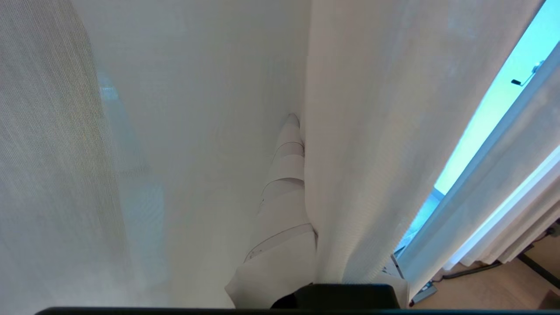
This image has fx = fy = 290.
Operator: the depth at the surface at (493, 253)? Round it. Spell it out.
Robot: five feet
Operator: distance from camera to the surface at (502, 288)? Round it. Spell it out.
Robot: five feet
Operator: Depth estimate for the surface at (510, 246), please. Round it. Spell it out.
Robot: five feet
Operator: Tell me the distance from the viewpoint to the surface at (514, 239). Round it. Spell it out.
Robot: five feet
